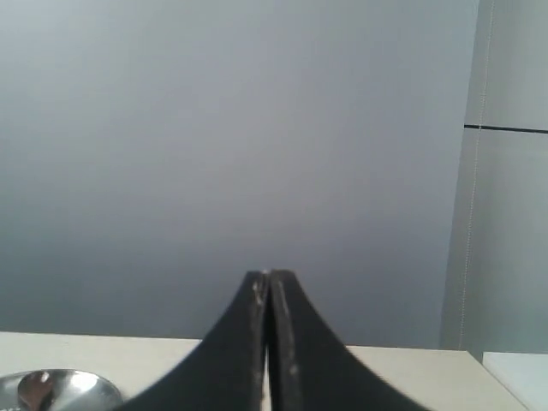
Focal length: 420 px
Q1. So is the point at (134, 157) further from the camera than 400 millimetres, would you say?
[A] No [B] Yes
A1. B

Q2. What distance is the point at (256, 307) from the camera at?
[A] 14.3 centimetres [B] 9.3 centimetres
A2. B

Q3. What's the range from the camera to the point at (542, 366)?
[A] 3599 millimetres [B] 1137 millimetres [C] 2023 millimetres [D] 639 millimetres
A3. D

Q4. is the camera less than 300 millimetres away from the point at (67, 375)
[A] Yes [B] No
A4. B

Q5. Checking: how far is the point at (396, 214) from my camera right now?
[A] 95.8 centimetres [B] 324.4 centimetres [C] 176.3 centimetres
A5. A

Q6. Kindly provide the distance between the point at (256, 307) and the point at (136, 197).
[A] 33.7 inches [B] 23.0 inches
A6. A

